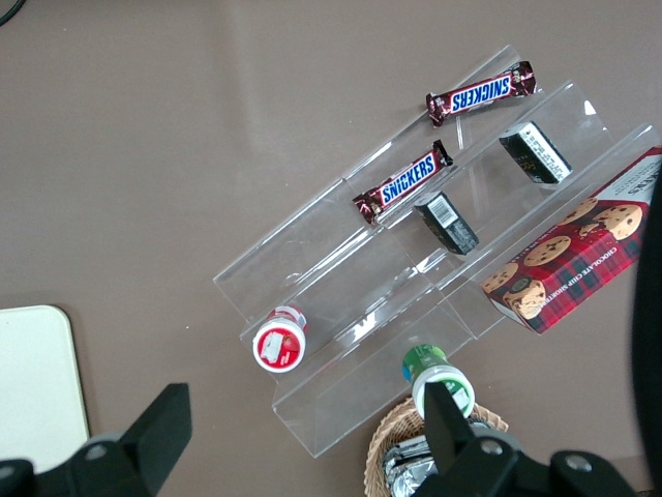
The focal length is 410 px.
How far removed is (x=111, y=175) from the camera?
56.9cm

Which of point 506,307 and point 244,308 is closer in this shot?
point 506,307

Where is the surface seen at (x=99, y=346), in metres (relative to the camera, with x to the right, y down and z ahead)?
(-0.340, 0.145, 0.592)

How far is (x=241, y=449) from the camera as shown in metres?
0.610

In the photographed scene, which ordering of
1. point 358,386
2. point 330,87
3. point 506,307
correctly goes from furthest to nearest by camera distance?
point 330,87
point 358,386
point 506,307

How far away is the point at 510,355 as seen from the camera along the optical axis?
60.1 centimetres

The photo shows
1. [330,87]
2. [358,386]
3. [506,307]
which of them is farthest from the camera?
[330,87]

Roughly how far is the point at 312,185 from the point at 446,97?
209 millimetres

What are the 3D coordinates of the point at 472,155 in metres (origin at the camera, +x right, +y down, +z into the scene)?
(0.181, -0.120, 0.552)

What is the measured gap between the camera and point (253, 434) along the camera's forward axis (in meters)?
0.609

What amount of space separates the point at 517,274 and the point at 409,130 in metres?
0.268

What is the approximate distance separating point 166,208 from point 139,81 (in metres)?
0.173

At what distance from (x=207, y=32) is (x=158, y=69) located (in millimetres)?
82

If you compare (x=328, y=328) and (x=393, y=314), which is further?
(x=328, y=328)

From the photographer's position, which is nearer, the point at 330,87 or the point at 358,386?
the point at 358,386

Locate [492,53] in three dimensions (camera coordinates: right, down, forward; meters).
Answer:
(0.212, -0.262, 0.564)

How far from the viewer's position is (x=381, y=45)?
0.560 metres

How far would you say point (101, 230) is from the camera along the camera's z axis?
22.64 inches

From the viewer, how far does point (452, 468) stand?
0.308 ft

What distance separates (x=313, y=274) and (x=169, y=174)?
24.4 cm

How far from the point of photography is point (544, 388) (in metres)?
0.608

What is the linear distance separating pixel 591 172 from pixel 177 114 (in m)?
0.552

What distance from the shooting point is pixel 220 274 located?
0.580m
